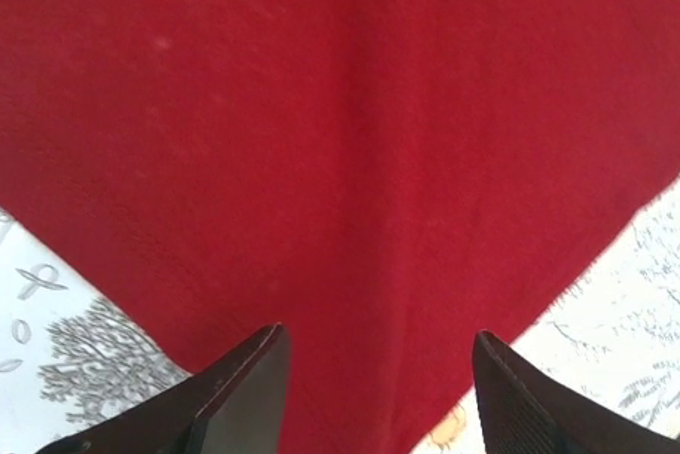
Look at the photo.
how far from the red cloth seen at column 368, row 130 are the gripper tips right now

~2.9 inches

